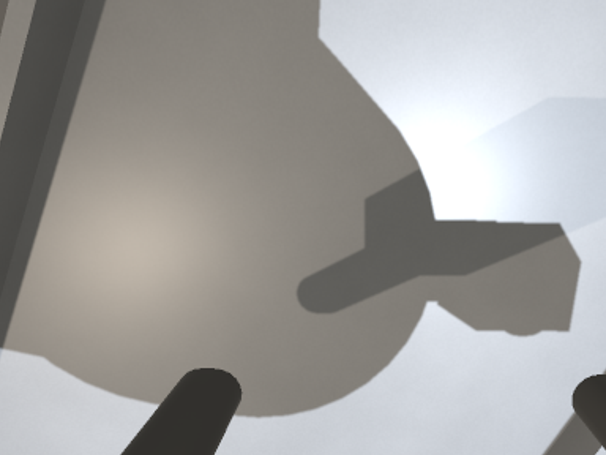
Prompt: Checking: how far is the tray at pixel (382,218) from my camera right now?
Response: Roughly 13.6 cm from the viewpoint.

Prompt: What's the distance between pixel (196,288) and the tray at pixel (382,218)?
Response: That's roughly 5.6 cm.

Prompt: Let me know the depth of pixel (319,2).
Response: It's 12.8 cm away.

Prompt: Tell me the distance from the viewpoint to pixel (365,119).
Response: Approximately 13.1 cm.

